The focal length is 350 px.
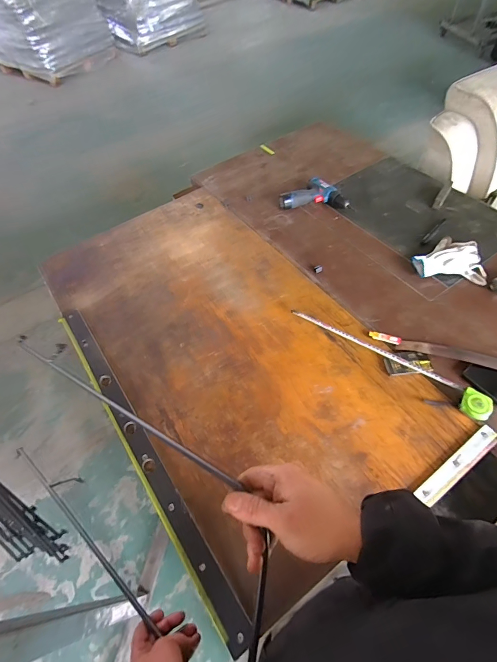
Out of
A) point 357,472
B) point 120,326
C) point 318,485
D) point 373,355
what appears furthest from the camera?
point 120,326

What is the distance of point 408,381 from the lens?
31.73 inches

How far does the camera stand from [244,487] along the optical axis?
1.315 feet

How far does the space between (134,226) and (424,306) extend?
0.945 metres

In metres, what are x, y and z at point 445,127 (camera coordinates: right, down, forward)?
(0.741, -0.762, 1.306)

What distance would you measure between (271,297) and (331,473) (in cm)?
48.7

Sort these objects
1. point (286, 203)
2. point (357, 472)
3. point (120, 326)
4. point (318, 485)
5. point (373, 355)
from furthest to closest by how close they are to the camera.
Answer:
point (286, 203)
point (120, 326)
point (373, 355)
point (357, 472)
point (318, 485)

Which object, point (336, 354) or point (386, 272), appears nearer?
point (336, 354)

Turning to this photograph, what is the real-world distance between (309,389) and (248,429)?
0.171m

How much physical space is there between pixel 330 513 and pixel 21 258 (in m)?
2.407

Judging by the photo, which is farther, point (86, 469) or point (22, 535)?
point (86, 469)

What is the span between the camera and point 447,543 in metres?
0.330

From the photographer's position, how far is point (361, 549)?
338 millimetres

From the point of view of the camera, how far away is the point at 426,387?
79.2cm

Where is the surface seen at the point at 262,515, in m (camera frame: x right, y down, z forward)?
(0.015, 0.190, 0.357)

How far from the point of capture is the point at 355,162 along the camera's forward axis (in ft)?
4.287

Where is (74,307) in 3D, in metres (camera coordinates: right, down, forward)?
(-0.500, -0.067, 0.998)

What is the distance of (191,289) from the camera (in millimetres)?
1015

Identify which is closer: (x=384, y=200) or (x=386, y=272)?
(x=386, y=272)

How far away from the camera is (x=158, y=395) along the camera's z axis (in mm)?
840

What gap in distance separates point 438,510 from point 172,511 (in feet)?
3.639

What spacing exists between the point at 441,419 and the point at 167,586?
1121 mm

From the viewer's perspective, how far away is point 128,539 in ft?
4.355
